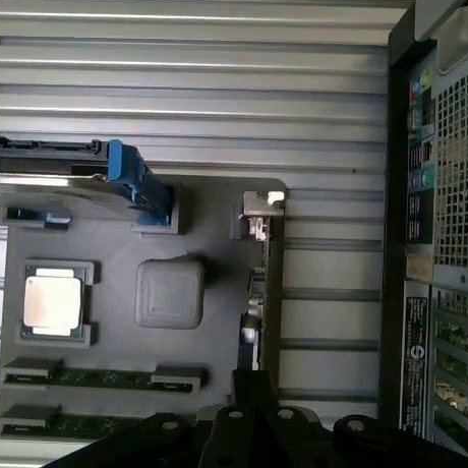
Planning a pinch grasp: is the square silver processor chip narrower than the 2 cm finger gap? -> No.
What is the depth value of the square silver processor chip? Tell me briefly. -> The depth is 29.9 cm.
